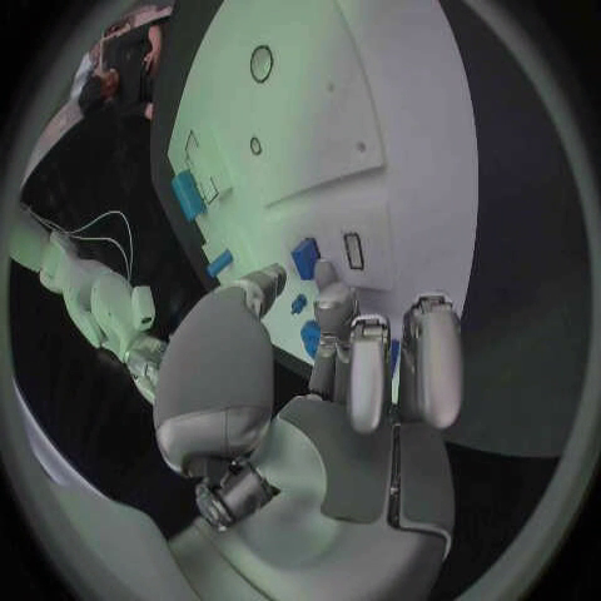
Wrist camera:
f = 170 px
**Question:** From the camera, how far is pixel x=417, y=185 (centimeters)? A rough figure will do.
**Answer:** 7 centimetres

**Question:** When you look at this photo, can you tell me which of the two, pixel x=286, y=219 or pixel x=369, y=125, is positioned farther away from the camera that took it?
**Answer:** pixel x=286, y=219

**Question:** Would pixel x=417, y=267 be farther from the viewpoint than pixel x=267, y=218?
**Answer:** nope

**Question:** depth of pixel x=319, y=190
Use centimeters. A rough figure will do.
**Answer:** 11 centimetres

